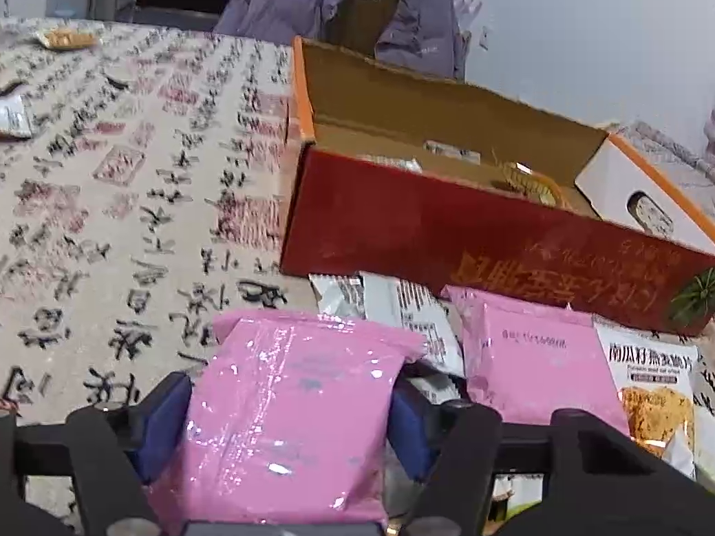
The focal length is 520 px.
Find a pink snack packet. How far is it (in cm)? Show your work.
Pixel: (297, 417)
Opposite edges: (189, 404), (384, 445)
Size in pixels = sqrt((384 - 189)^2 + (445 - 404)^2) = 199 px
Physical size ≈ 5.1 cm
Distance = focal length * physical size / size in pixels = 520 * 5.1 / 199 = 13.3 cm
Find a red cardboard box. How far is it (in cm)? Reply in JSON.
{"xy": [490, 225], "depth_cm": 23.4}
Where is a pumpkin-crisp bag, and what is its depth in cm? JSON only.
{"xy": [655, 383], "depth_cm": 18.6}
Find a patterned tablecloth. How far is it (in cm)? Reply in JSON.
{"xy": [15, 225], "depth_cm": 24.1}
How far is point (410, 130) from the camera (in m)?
0.442
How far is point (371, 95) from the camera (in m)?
0.423
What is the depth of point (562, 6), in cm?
132.0
